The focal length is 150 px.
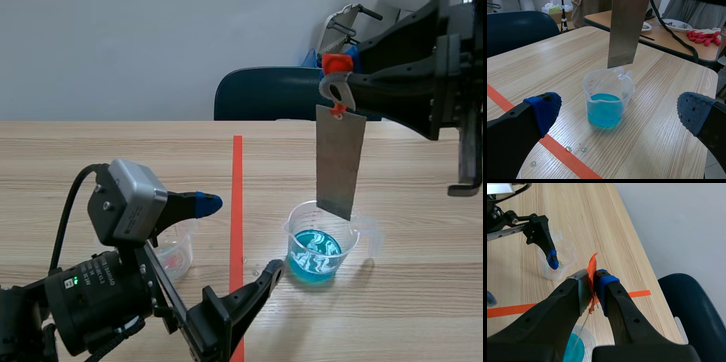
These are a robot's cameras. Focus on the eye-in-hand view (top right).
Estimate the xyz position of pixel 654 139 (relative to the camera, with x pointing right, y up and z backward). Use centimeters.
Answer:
(9.0, -9.2, -28.6)

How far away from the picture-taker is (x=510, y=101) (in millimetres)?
318

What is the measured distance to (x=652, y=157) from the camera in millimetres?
259

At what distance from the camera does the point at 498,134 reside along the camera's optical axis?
2.44 inches

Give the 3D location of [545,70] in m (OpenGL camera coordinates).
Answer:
(-0.176, 0.063, -0.414)

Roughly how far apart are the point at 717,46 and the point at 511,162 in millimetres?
877

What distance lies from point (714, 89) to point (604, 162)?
15.77 inches

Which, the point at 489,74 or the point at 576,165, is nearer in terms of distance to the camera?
the point at 576,165

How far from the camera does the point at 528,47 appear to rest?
49.7cm

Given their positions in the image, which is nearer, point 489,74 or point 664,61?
point 489,74

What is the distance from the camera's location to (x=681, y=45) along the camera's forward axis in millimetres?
650

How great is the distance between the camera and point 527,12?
53.9 centimetres

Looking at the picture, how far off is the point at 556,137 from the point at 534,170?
0.062 m

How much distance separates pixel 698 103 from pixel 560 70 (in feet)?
1.294

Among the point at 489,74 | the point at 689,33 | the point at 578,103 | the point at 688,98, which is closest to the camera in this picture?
the point at 688,98

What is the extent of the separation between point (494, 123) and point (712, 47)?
84.6 cm

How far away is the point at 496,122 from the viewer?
62mm

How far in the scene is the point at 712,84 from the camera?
1.471ft

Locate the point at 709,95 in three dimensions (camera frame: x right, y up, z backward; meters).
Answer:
(0.285, -0.010, -0.408)

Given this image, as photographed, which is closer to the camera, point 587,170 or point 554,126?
point 587,170

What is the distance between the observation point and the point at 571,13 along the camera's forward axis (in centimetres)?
195.8

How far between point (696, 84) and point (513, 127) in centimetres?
48.8

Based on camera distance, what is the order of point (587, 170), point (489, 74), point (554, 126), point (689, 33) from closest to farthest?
1. point (587, 170)
2. point (554, 126)
3. point (489, 74)
4. point (689, 33)
